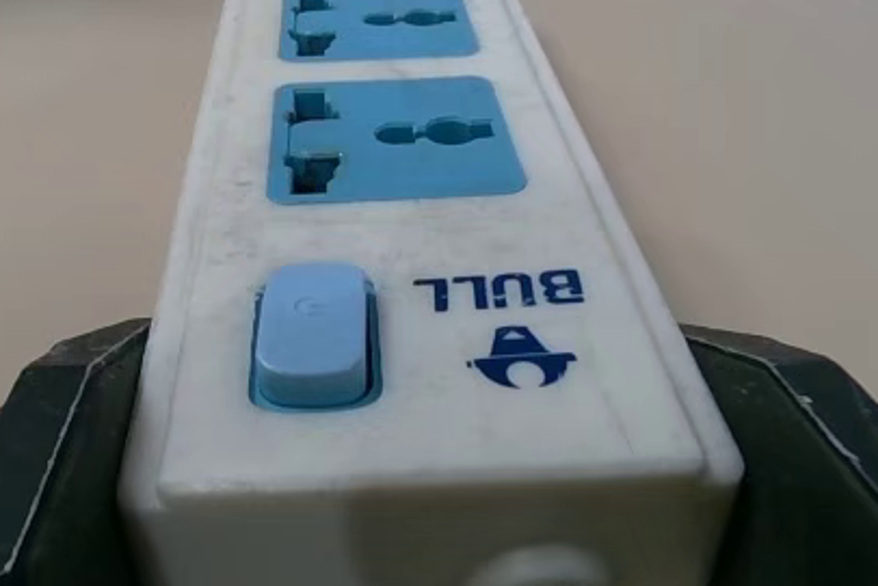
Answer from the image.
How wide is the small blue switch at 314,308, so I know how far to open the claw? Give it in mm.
10 millimetres.
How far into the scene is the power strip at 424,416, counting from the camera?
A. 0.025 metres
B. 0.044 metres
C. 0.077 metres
C
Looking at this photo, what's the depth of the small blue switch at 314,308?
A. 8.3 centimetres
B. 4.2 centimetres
A
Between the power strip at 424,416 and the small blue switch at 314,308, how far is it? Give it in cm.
1.5 centimetres.
